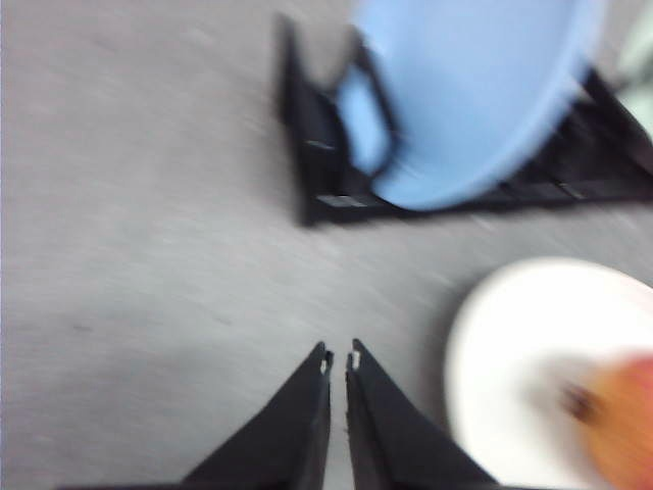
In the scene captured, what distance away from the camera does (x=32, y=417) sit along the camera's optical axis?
0.227 meters

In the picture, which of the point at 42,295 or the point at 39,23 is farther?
the point at 39,23

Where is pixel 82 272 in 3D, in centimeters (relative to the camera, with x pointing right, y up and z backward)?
(-15.1, -1.6, -27.4)

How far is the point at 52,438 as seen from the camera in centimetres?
22.3

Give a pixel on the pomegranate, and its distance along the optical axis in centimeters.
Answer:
(623, 420), 22.5 centimeters

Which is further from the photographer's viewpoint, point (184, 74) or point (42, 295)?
point (184, 74)

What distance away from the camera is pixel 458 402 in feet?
0.841

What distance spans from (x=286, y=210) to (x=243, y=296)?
7.4 centimetres

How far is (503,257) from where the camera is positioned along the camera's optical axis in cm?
33.9

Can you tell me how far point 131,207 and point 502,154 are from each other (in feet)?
0.762

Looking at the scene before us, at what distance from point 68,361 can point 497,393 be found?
0.237 meters

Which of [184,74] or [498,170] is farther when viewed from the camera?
[184,74]

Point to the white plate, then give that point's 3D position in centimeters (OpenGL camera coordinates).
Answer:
[520, 337], at (11.5, -5.9, -29.7)

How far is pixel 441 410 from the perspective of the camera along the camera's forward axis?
26.6 cm

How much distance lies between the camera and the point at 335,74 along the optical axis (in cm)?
42.7

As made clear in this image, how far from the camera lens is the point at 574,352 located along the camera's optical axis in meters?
0.299

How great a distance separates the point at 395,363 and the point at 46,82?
33.3 centimetres

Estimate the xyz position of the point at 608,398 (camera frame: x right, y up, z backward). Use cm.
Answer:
(13.7, -7.9, -23.8)

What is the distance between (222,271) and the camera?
0.291 metres
